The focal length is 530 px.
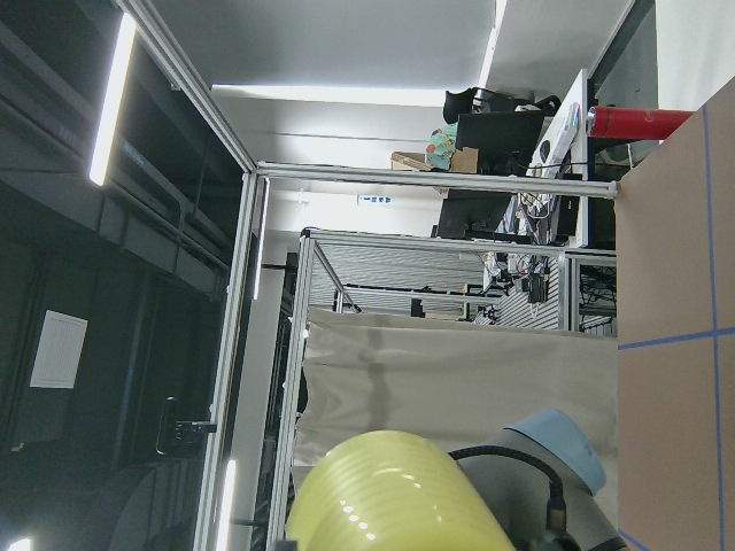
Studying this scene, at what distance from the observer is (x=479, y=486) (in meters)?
0.330

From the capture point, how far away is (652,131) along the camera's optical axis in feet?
3.697

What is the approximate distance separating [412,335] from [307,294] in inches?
16.01

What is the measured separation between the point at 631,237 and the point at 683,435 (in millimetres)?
462

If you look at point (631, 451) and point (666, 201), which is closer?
point (666, 201)

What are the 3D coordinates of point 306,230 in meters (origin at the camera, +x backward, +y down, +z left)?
(-1.997, -0.165, 0.236)

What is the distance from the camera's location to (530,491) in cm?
32.1

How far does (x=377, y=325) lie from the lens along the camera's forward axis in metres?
1.848

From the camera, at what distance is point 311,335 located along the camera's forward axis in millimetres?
1856

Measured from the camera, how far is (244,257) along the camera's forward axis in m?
1.305

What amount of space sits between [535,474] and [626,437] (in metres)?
0.960

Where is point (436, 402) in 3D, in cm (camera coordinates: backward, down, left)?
(-178.3, 43.2, -22.9)

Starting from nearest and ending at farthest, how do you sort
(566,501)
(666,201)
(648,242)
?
(566,501), (666,201), (648,242)

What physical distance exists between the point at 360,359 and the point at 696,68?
4.107ft

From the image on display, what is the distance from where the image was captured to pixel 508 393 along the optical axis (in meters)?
1.763

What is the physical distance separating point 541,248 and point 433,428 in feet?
2.477

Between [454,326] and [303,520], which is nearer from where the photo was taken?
[303,520]

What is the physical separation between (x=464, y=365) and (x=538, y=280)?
0.500 m

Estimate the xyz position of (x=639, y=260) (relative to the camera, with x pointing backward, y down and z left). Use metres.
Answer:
(-1.147, -0.030, -0.584)

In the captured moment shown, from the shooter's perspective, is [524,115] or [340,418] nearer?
[340,418]

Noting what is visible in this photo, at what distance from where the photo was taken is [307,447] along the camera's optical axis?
70.23 inches

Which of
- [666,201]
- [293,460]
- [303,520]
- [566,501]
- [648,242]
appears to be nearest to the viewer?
[303,520]

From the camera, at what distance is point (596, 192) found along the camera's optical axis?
50.42 inches
